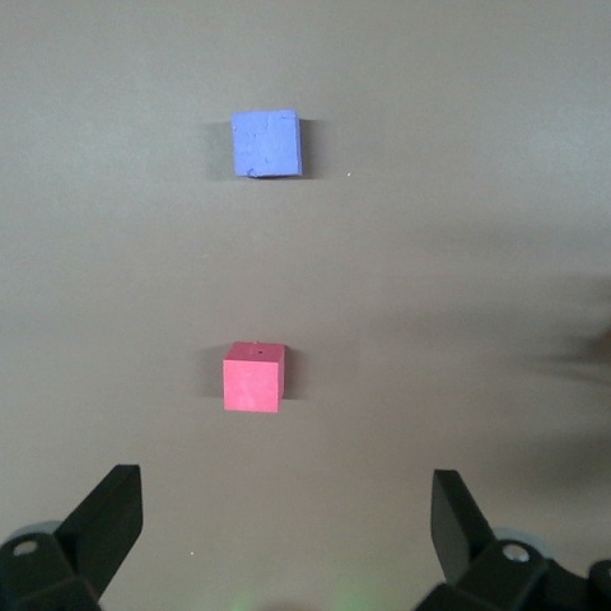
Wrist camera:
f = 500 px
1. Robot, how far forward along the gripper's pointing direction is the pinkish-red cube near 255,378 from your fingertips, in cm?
roughly 36.5 centimeters
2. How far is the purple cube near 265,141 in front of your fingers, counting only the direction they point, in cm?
roughly 32.4 centimeters
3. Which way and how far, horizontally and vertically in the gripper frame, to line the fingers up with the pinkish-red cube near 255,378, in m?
left: 0.058 meters / down: 0.043 meters
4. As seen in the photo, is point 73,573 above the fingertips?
no
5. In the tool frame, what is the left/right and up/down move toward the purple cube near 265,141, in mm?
left: 41 millimeters / up: 196 millimeters
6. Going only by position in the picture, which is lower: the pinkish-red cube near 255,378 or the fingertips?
the fingertips
